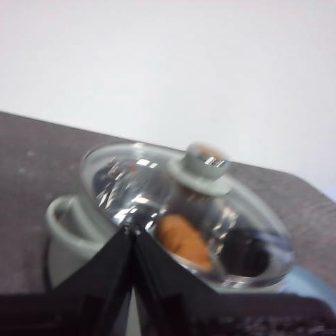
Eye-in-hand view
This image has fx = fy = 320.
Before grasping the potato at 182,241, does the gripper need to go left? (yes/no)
No.
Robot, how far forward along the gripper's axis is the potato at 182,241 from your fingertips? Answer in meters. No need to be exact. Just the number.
0.17
